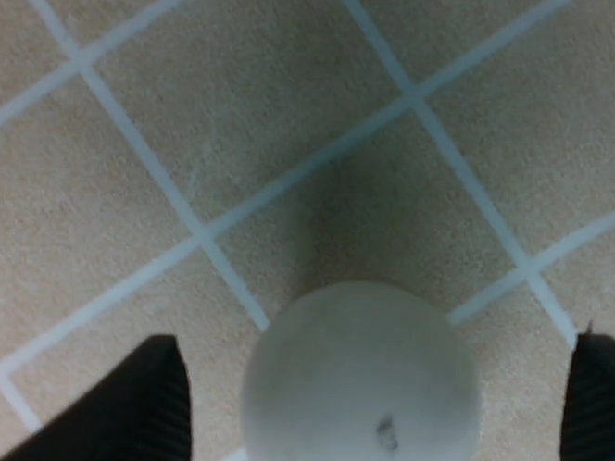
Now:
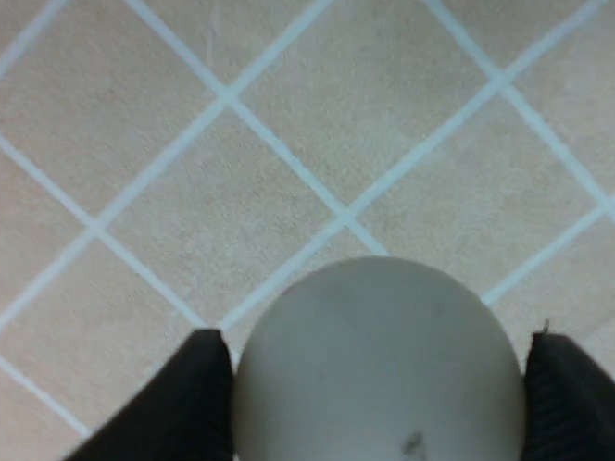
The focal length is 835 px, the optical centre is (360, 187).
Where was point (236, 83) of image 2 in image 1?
[216, 223]
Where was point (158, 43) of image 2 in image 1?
[134, 166]
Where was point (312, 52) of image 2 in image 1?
[313, 204]
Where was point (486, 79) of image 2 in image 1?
[509, 267]
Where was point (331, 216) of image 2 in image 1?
hidden
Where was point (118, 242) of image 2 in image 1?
[26, 399]
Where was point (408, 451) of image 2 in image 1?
moved
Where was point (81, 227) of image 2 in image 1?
out of view
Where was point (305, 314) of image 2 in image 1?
moved
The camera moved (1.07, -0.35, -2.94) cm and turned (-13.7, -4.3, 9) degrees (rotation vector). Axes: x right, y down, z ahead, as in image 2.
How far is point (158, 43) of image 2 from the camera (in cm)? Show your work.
Same point in image 1: (134, 166)
Lens distortion: small
Corrected for the turn = (134, 166) rotated by (13.7, 4.3, -9) degrees = (178, -4)
Parallax in y = -4 - 43 = -47 px
Pixels from centre = -4 - 187 = -191 px
Depth = (focal length * move down - pixels from centre * move ahead) / parallax = (835 * (-0.35) - (-191) * (-2.94)) / (-47) = (-292.25 - 561.54) / (-47) = -853.79 / (-47) = 18.2 cm
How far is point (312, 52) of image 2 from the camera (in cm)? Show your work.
Same point in image 1: (313, 204)
Lens distortion: small
Corrected for the turn = (313, 204) rotated by (13.7, 4.3, -9) degrees = (363, 5)
Parallax in x = 363 - 312 = 51 px
Pixels from centre = 363 - 360 = 3 px
Depth = (focal length * move right - pixels from centre * move ahead) / parallax = (835 * 1.07 - 3 * (-2.94)) / 51 = (893.45 - (-8.82)) / 51 = 902.27 / 51 = 17.7 cm
